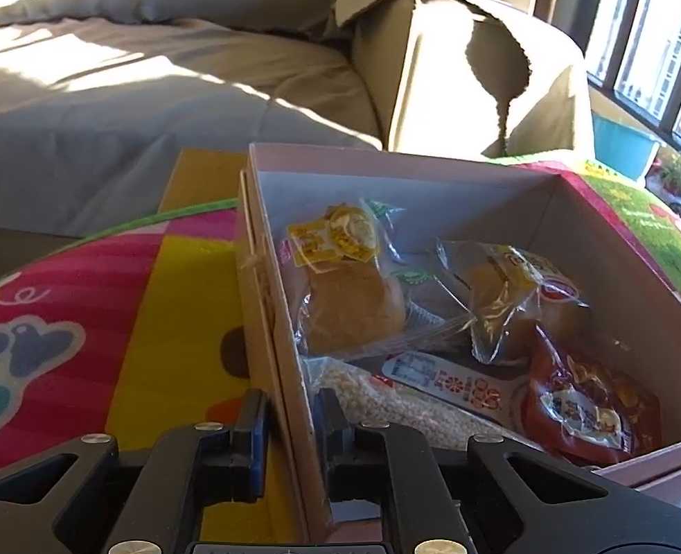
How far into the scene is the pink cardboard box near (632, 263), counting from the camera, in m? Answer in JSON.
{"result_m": 0.243}
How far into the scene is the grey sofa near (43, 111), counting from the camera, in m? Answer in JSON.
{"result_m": 0.611}
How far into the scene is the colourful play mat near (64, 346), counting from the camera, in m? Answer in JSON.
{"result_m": 0.203}
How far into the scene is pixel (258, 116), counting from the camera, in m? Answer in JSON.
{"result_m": 0.684}
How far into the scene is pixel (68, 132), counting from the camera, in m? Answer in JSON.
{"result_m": 0.612}
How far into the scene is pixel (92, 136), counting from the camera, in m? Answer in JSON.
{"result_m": 0.620}
